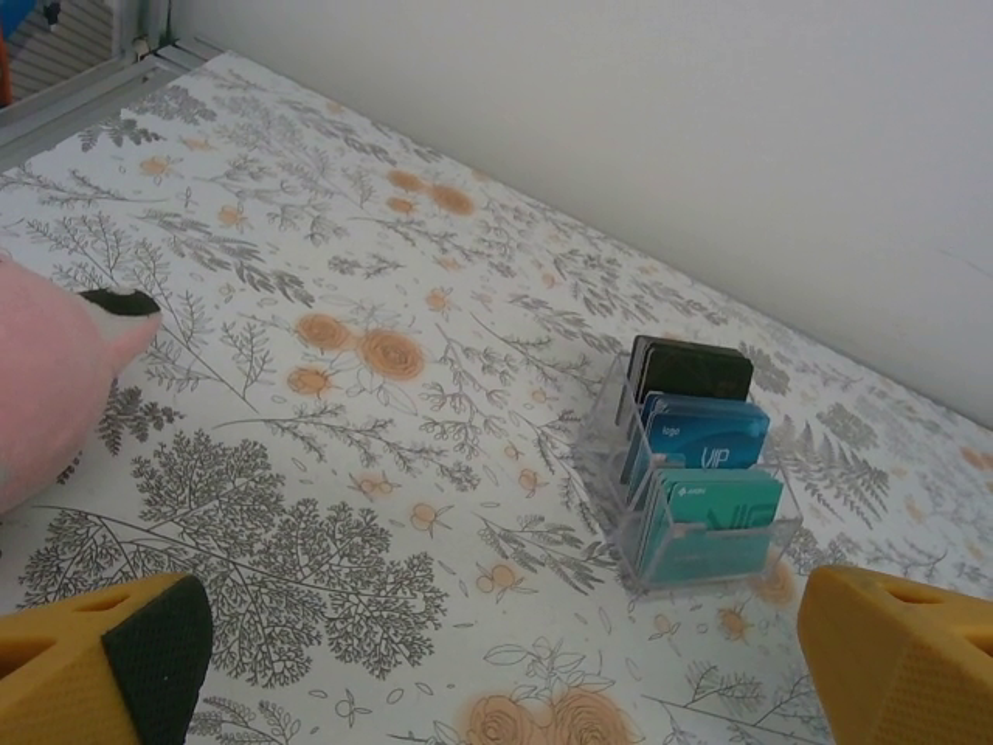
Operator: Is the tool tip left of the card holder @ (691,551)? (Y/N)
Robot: Y.
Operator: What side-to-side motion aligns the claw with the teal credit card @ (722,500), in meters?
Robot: Right by 0.120 m.
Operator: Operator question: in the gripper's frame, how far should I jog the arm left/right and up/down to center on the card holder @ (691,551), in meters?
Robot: Right by 0.100 m, then down by 0.146 m.
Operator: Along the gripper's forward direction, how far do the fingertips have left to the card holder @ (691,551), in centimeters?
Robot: 17.5 cm.
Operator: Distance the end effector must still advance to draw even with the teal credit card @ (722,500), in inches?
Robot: 7.8 in.
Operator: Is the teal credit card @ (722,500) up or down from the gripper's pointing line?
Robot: Down.
